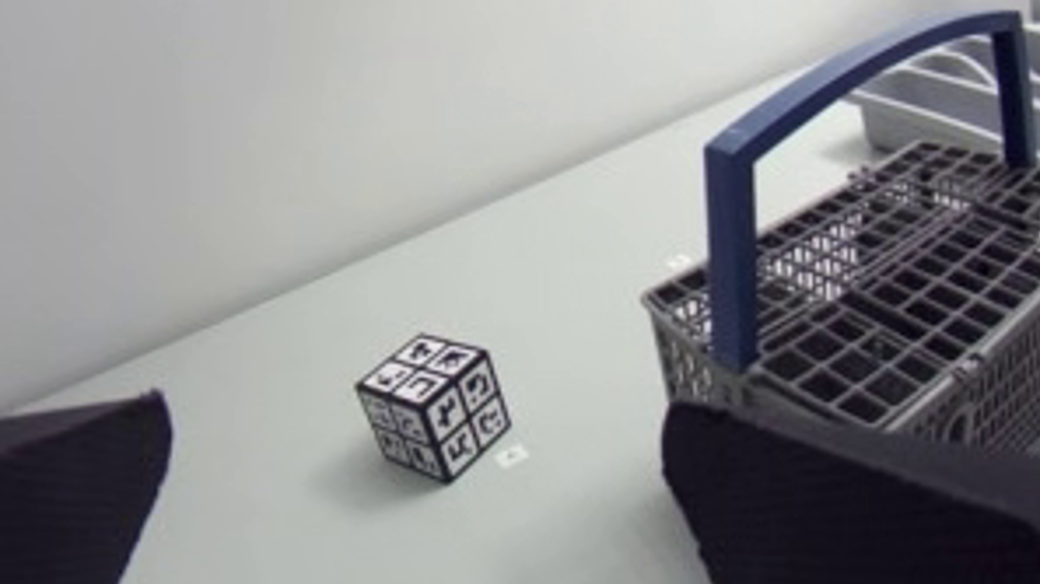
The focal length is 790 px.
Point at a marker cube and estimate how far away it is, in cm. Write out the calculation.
Position in the image: (432, 407)
Endpoints: (396, 353), (476, 459)
Size in pixels = √((476 − 396)² + (459 − 353)²) = 133 px
True size ≈ 8.1 cm
Depth = focal length × true size / size in pixels = 790 × 8.1 / 133 = 48.1 cm
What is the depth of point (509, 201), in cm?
82.2
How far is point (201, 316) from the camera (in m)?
0.780
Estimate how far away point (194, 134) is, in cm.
73.1
